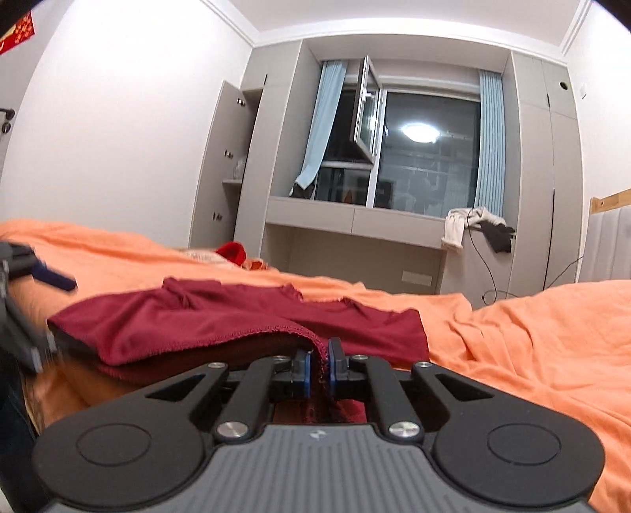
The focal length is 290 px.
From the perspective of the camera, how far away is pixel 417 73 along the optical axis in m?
2.313

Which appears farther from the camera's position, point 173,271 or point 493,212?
point 493,212

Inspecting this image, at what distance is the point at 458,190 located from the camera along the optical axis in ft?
8.237

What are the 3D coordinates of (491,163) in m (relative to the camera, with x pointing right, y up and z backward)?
(1.444, 0.929, -2.030)

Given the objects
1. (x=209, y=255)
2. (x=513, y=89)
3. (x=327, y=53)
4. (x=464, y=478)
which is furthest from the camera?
(x=327, y=53)

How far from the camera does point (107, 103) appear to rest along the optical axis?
4.009ft

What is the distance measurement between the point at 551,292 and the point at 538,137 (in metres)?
1.789

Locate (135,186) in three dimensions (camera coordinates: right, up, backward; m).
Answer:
(-1.256, 0.599, -1.644)

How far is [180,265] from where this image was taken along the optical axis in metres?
0.782

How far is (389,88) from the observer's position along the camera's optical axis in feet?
8.195

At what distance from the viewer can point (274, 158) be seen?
7.175ft

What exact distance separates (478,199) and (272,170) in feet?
5.543

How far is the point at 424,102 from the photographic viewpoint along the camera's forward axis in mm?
2502

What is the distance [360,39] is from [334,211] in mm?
1665

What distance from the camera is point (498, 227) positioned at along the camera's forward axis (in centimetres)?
167.1

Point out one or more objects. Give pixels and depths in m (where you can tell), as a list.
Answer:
- dark red shirt (221, 316)
- window (414, 146)
- orange bedspread (532, 336): 0.396 m

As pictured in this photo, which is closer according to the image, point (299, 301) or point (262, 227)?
point (299, 301)

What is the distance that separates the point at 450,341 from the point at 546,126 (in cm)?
216.9
